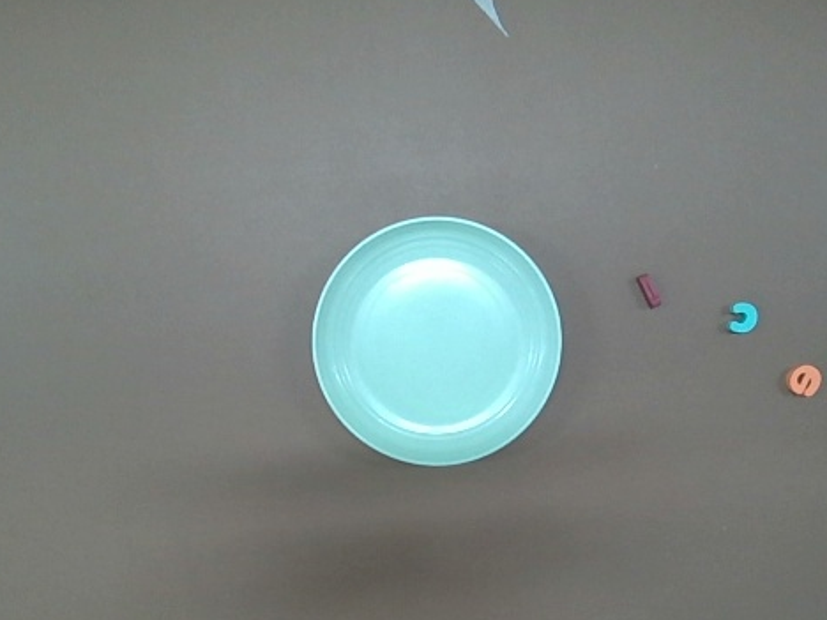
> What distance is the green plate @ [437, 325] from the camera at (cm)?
About 55.7 cm.
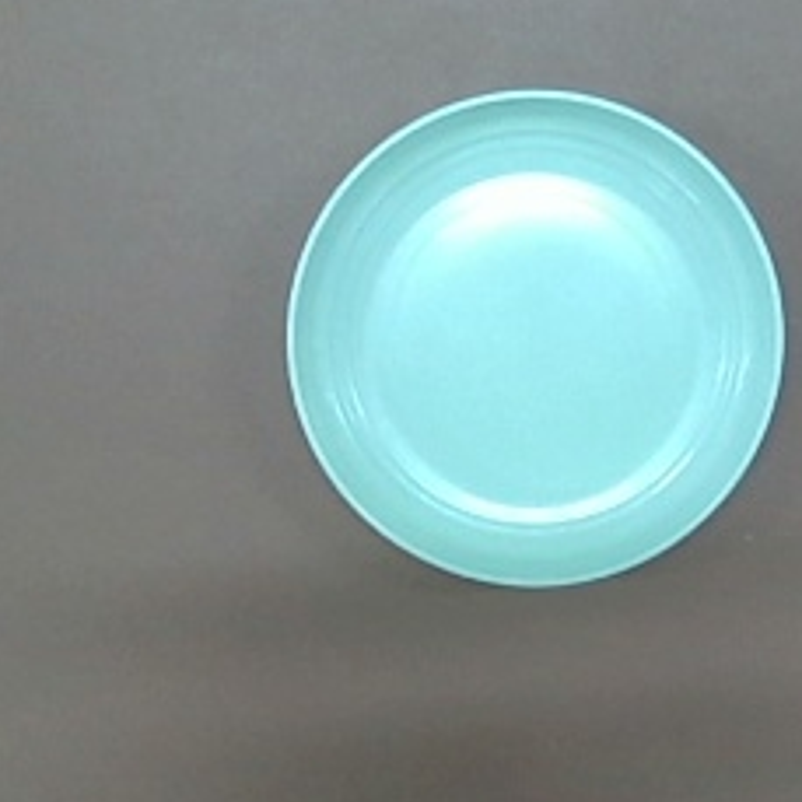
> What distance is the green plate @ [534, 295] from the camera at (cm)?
About 55.4 cm.
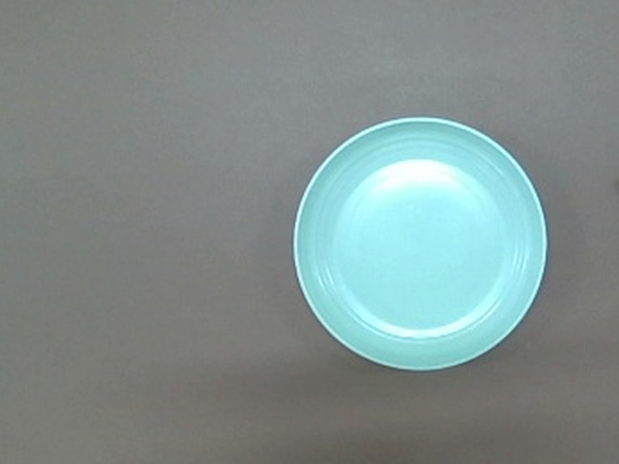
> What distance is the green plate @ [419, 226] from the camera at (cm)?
About 55.7 cm.
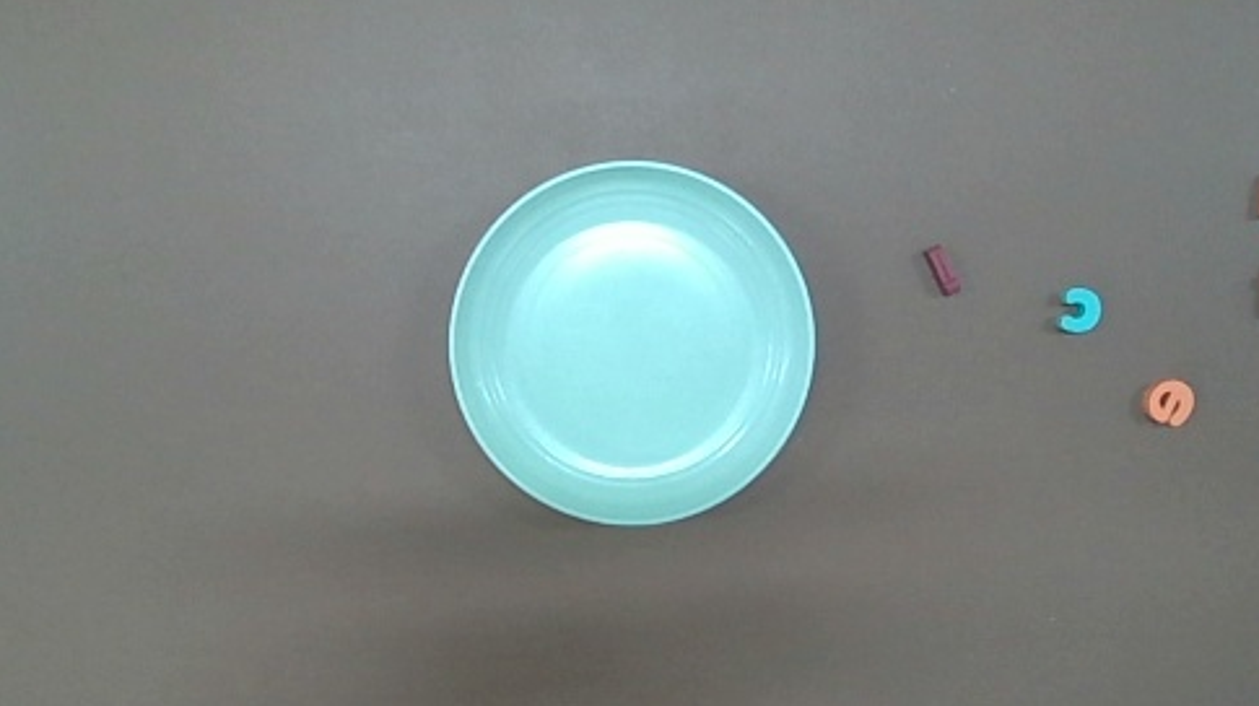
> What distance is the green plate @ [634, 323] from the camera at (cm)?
About 55.9 cm.
